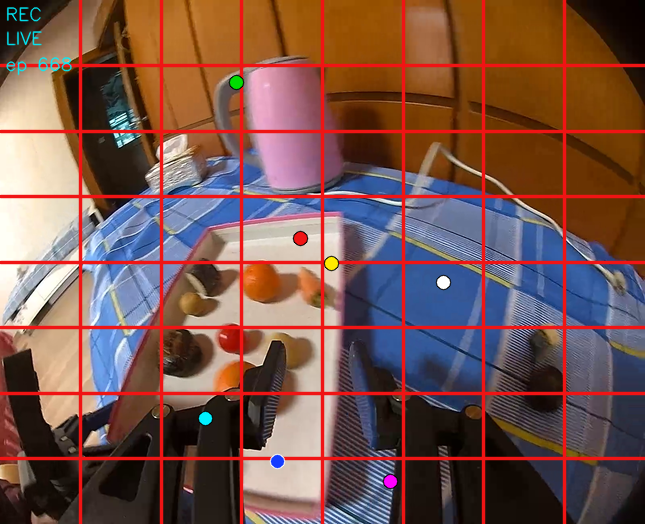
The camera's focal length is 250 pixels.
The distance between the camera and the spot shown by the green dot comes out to twenty-nine centimetres.
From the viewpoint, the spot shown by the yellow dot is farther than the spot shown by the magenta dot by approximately fifteen centimetres.
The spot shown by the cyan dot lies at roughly six centimetres from the camera.
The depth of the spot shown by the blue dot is fourteen centimetres.
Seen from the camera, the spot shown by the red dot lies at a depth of thirty-one centimetres.
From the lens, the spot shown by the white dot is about twenty-four centimetres away.
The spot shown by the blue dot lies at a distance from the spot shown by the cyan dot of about eleven centimetres.
